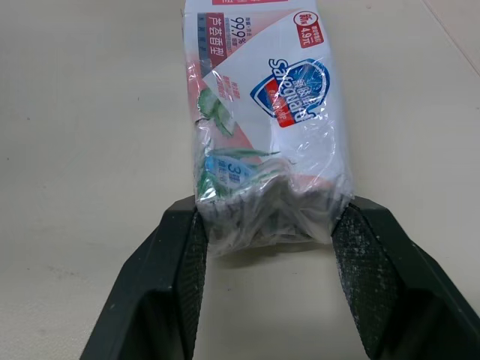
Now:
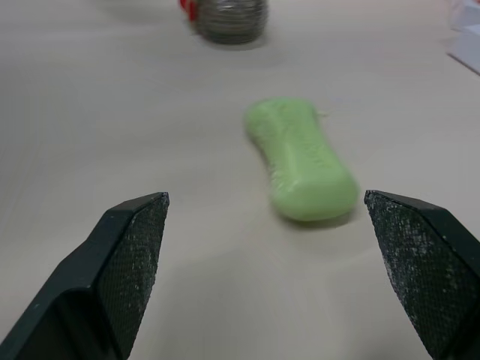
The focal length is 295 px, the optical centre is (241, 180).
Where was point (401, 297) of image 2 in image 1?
on the gripper
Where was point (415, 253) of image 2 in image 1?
on the gripper
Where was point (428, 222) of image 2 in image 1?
on the gripper
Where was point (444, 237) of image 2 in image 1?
on the gripper
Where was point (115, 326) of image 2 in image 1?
on the gripper
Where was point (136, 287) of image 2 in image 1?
on the gripper
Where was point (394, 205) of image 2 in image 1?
on the gripper
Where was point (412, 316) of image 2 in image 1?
on the gripper
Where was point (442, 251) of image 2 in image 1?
on the gripper
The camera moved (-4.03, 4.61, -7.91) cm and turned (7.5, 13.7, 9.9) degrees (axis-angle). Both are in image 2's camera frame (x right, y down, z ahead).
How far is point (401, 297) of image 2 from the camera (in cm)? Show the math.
Same point in image 1: it moves with the camera, so can't triangulate
Depth by eye: about 8.2 cm
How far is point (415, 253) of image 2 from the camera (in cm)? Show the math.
Same point in image 1: it moves with the camera, so can't triangulate
Depth by eye: about 7.5 cm
